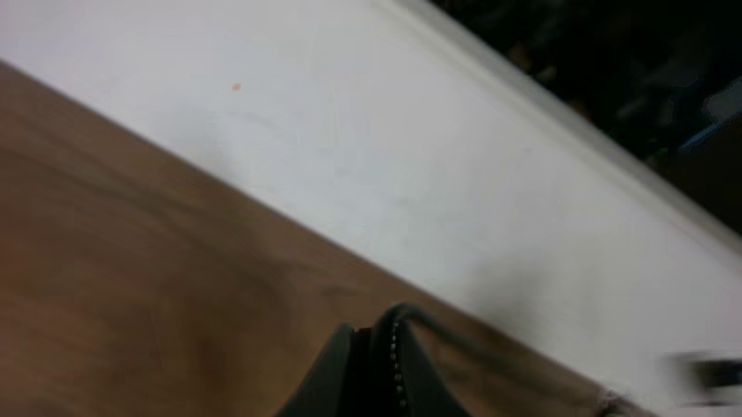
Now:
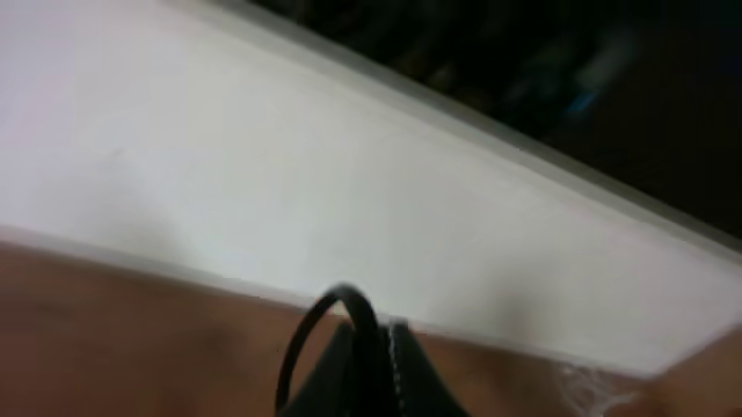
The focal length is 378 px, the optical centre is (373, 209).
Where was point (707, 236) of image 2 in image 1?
out of view
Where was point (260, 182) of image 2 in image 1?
[365, 126]
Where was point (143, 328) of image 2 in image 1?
[236, 233]
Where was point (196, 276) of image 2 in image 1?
[287, 201]
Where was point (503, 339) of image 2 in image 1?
[558, 345]
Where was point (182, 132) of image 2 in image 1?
[310, 65]
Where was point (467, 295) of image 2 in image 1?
[534, 289]
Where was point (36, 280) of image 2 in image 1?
[165, 171]
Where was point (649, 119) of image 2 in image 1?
out of view
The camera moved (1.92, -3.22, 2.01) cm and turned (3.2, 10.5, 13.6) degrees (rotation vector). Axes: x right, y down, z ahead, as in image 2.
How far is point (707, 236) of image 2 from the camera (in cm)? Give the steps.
In image 1: out of view, so can't triangulate
Depth by eye ~ 70.8 cm
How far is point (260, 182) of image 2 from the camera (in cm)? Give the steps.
In image 1: (365, 126)
Lens distortion: small
With the camera's turn undone = (365, 126) rotated by (-3.2, -10.5, -13.6) degrees = (278, 158)
Shift in y = 158 - 182 = -24 px
Pixels from centre = 158 - 209 = -51 px
Depth = (focal length * move down - pixels from centre * move ahead) / shift = (378 * (-3.22) - (-51) * 2.01) / (-24) = (-1217.16 - (-102.51)) / (-24) = -1114.65 / (-24) = 46.4 cm
